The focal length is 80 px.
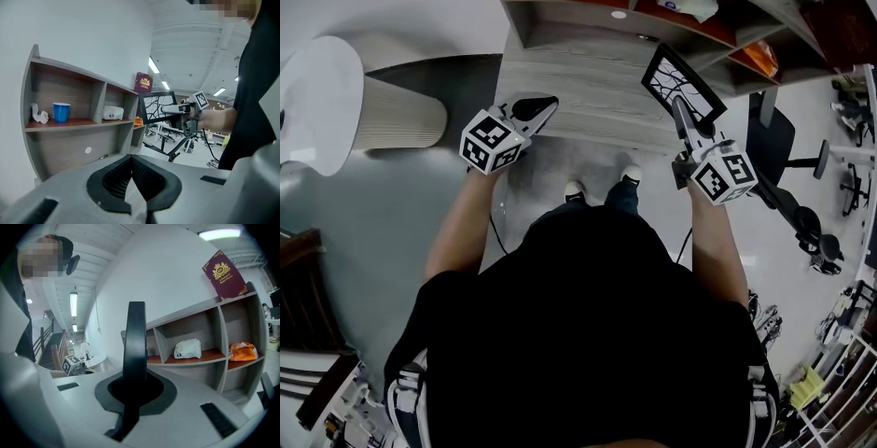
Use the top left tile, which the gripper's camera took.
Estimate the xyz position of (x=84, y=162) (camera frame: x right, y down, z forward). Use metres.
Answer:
(-0.379, 0.361, 0.407)

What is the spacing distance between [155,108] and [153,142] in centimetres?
288.6

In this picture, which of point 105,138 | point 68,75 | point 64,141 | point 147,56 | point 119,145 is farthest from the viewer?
point 147,56

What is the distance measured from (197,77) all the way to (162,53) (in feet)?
6.879

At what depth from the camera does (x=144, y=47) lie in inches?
31.58

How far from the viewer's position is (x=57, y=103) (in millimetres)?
207

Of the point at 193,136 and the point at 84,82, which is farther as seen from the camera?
the point at 193,136

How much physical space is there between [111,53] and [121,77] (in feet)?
0.635

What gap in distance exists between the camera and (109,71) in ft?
1.597

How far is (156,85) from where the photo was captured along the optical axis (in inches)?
201.20

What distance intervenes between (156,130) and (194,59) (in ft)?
11.312

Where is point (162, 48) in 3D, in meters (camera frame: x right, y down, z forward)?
(0.635, -1.675, 1.792)

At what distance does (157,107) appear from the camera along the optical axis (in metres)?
0.291

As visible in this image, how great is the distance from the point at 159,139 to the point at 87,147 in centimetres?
336.1

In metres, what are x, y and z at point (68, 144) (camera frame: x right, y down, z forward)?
(-0.398, 0.183, 0.312)

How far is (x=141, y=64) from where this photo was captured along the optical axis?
81.0cm

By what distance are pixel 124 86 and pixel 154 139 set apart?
3.009 m

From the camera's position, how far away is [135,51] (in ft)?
2.219

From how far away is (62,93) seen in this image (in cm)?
26.5

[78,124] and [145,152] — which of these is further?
[145,152]

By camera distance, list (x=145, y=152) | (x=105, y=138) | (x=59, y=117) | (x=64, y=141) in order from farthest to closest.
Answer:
(x=145, y=152), (x=105, y=138), (x=64, y=141), (x=59, y=117)

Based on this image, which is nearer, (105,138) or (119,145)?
(105,138)

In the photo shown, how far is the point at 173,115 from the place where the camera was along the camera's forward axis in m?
0.299
